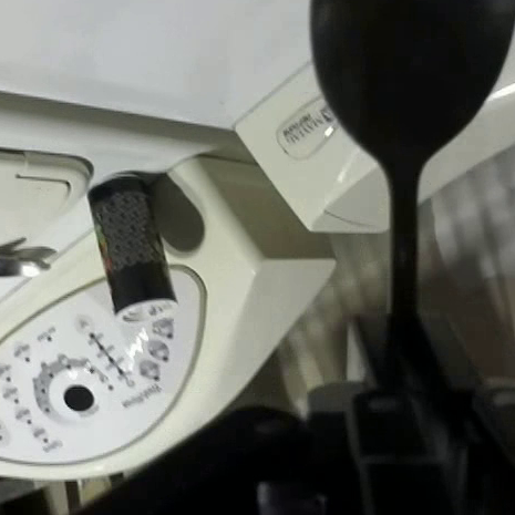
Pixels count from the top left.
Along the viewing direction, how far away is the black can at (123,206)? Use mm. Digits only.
530

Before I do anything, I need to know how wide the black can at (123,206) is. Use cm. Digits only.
3.9

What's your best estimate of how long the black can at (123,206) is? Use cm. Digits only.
9.7

